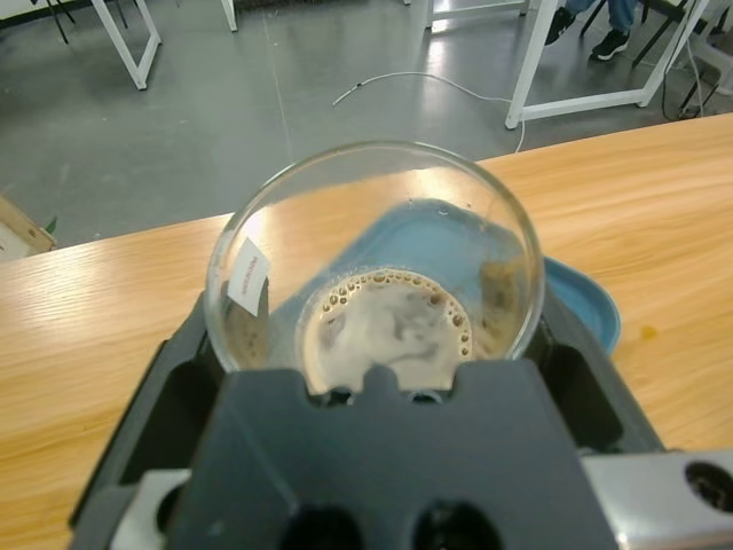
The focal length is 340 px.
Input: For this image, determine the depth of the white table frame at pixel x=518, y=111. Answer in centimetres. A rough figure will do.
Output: 151 cm or so.
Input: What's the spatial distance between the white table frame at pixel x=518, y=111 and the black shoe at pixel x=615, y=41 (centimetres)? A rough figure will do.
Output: I'd say 93 cm.
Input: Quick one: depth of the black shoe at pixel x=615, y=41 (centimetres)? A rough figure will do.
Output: About 180 cm from the camera.
